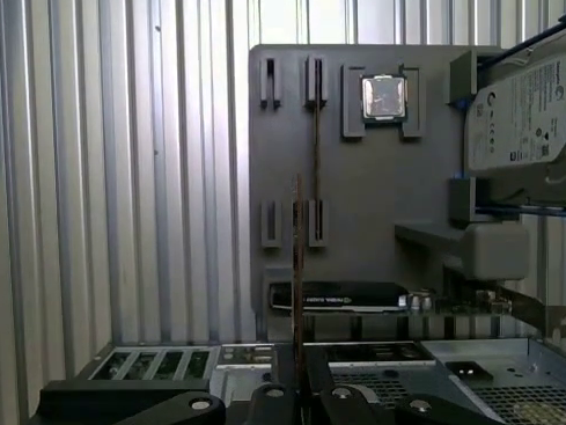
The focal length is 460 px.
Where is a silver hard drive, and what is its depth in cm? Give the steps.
Pixel: (541, 117)
Endpoints: (540, 42), (543, 206)
Apparent size = √((543 − 540)² + (206 − 42)²) = 164 px
Physical size ≈ 9.7 cm
Depth = focal length × physical size / apparent size = 460 × 9.7 / 164 = 27.2 cm
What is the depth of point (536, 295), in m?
0.381
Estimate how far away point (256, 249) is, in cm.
36.5
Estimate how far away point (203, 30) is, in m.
0.361
